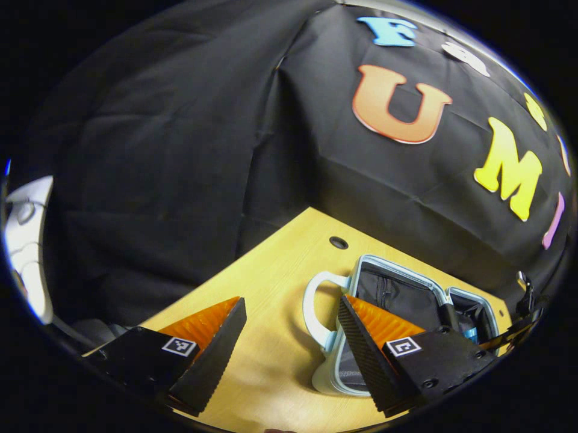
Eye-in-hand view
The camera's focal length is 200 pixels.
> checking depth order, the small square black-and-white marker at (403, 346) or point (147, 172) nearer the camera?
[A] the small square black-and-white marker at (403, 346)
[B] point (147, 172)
[A]
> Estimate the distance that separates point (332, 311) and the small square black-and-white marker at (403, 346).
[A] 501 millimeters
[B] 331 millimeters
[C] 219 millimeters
[C]
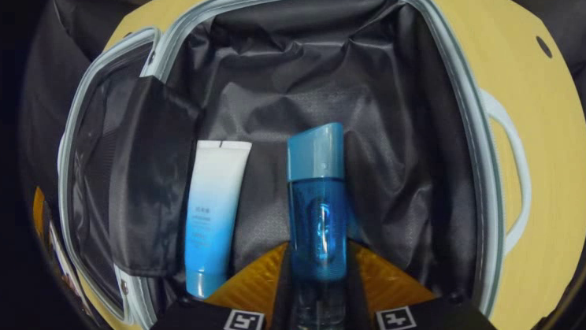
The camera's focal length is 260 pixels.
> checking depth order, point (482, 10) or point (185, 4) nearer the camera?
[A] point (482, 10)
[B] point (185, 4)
[A]
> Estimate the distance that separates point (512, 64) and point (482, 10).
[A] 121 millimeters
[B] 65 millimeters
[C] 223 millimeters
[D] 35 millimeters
[A]
